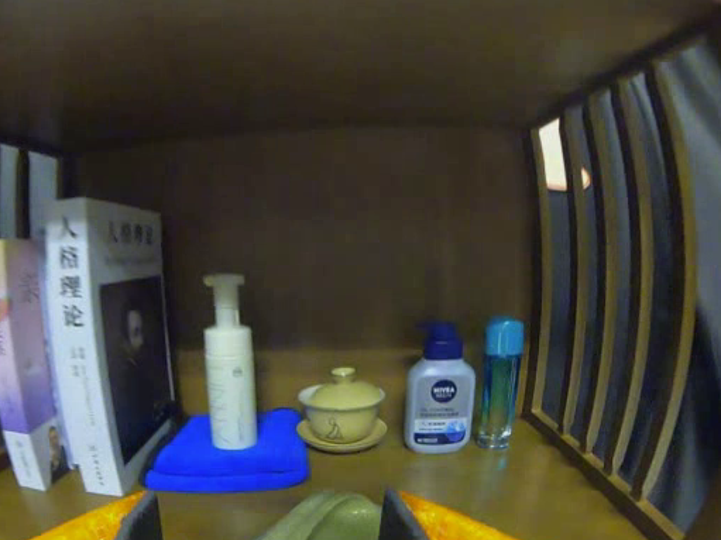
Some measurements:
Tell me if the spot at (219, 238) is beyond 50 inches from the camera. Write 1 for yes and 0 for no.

0

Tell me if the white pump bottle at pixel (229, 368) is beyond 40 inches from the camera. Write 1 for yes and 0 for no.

0

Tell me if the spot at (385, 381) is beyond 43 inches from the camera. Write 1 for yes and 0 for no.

0

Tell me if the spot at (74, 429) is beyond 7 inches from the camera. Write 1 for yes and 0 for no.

1

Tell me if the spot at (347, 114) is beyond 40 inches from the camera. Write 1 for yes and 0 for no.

0

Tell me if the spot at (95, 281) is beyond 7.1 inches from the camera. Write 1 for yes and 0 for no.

1

